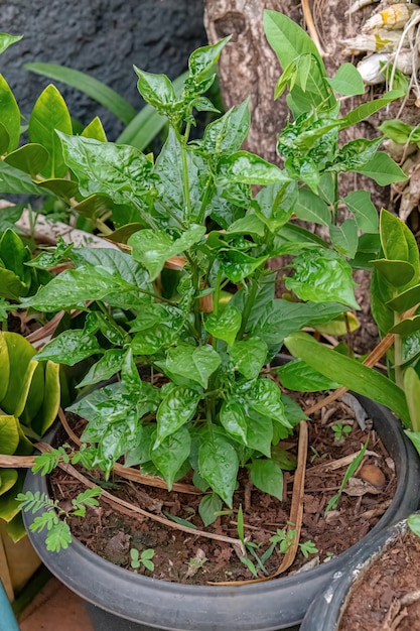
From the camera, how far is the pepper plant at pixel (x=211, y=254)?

Maybe 94.2 cm.

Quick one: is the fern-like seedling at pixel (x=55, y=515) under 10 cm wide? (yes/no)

Yes

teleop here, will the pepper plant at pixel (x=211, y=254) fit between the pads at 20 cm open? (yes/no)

No

